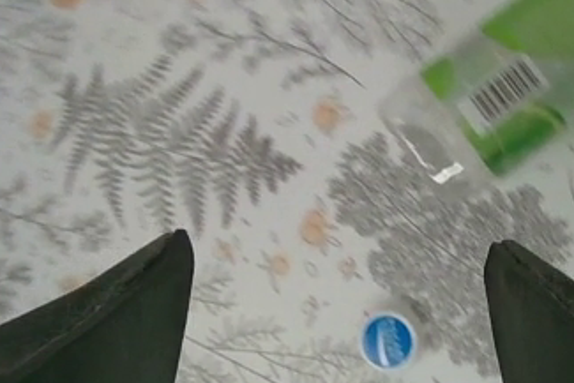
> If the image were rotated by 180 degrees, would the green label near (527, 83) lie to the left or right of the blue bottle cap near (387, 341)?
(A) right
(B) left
B
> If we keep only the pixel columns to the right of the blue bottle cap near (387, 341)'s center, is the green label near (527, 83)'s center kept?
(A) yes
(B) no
A
